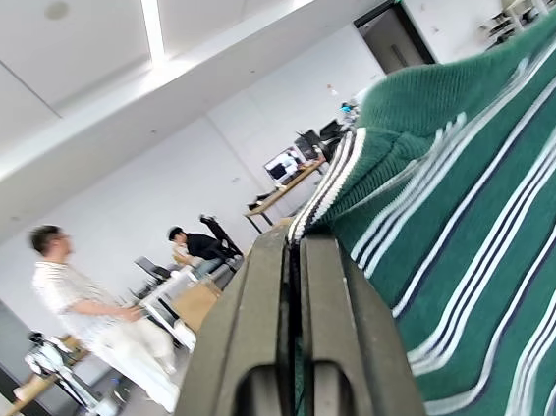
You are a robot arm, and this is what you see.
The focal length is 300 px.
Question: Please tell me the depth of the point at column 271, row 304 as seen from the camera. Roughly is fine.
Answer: 6cm.

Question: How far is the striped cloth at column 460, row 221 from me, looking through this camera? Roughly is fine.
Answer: 12cm.

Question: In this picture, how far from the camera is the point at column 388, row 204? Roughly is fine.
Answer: 10cm.

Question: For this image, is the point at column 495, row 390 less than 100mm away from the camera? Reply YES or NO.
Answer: NO.

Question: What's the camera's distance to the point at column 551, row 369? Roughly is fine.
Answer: 15cm.

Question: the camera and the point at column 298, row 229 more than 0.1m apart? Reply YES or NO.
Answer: NO.

